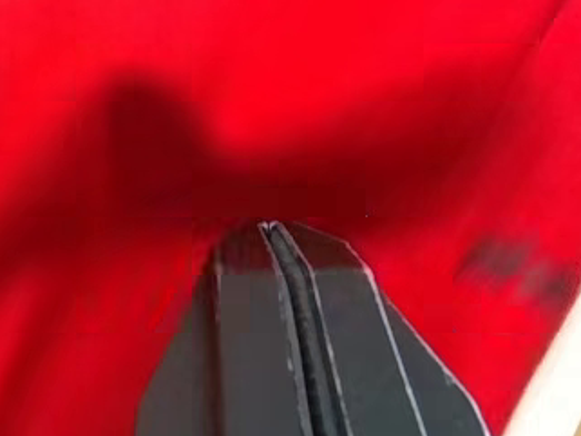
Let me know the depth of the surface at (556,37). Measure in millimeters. 113mm
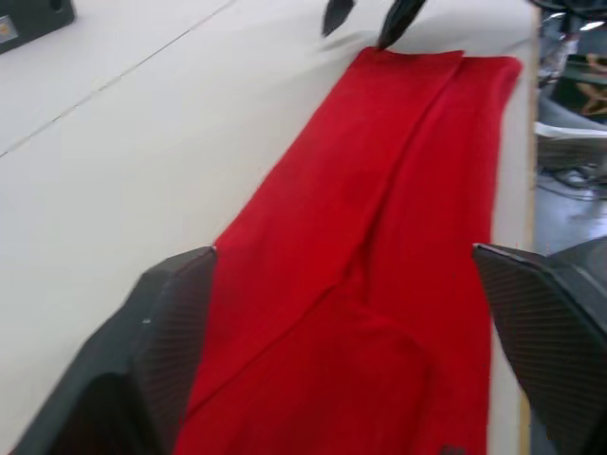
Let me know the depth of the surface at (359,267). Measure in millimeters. 194mm
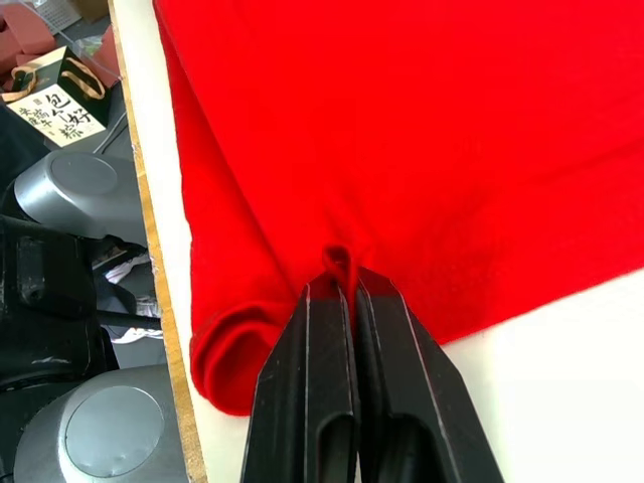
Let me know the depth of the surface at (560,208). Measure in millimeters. 111mm
